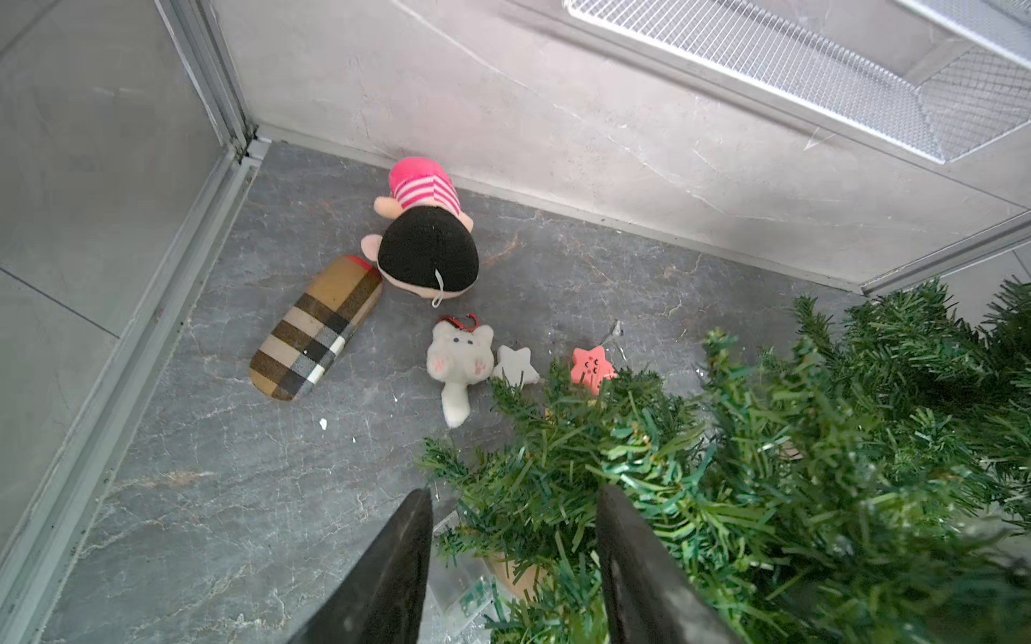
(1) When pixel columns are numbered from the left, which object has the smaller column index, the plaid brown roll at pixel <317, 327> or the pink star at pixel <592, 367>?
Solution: the plaid brown roll
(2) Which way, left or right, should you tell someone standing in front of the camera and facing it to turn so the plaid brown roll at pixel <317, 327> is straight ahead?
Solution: right
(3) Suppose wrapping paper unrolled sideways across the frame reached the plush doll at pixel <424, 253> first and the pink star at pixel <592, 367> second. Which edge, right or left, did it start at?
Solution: left
